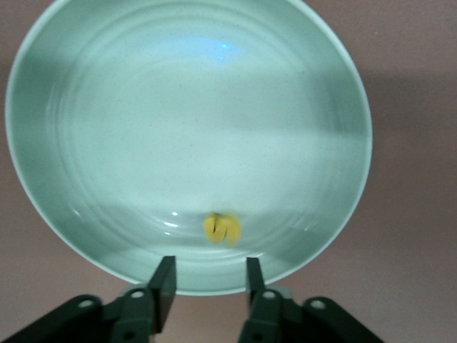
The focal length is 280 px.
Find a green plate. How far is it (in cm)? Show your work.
Location: (186, 113)
Endpoints: (9, 147), (371, 147)
Apparent size = 371 − 9 = 362 px
Physical size ≈ 19.5 cm
Distance = focal length × physical size / apparent size = 280 × 19.5 / 362 = 15.1 cm
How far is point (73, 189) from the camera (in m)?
0.18
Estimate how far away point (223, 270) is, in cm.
20.7
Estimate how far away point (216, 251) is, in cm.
20.7
